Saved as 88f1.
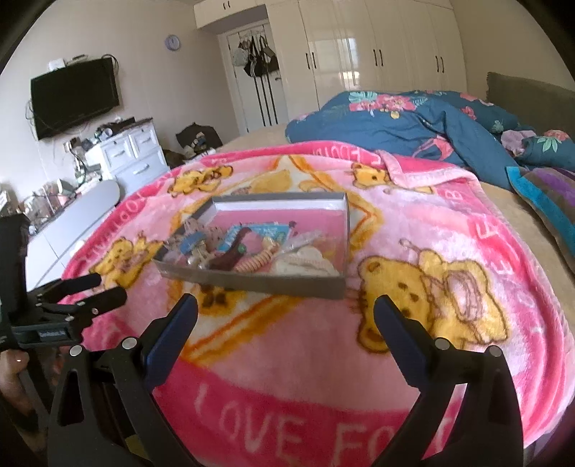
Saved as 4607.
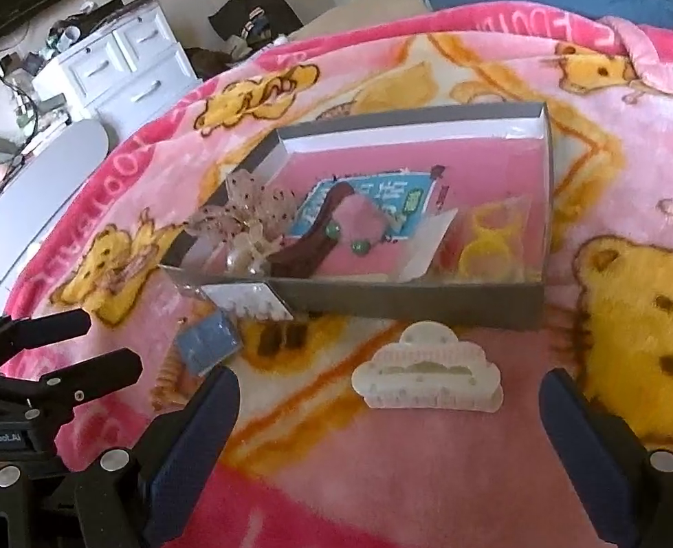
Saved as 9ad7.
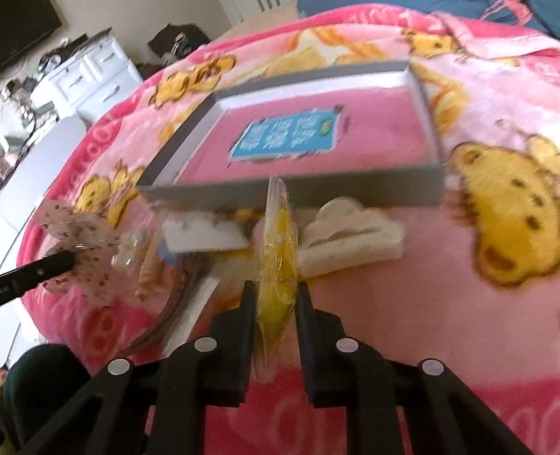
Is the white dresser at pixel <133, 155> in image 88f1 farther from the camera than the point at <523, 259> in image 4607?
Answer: yes
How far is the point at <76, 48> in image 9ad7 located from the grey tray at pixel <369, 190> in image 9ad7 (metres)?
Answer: 1.66
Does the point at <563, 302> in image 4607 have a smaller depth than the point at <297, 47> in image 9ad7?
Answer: yes
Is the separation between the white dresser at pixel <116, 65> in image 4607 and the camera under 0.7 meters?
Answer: no
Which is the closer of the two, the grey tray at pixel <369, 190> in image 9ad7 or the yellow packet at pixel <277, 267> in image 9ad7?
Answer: yellow packet
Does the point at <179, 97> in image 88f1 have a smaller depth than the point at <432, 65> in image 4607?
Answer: no
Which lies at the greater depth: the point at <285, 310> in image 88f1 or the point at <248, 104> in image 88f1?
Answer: point at <248, 104> in image 88f1
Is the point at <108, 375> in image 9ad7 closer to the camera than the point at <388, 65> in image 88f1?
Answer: yes
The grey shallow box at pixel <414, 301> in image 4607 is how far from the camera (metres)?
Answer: 0.24
